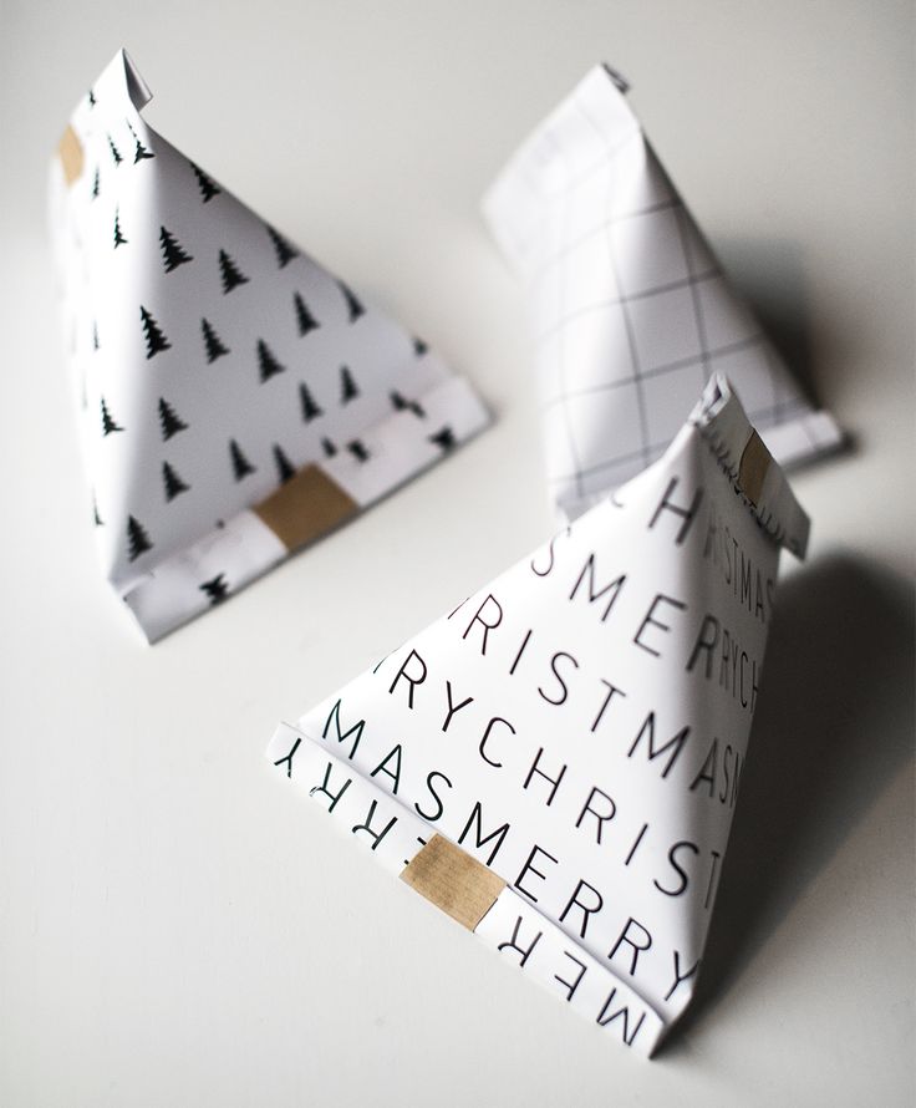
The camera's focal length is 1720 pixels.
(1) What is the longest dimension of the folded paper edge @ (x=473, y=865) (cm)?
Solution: 10.0 cm.
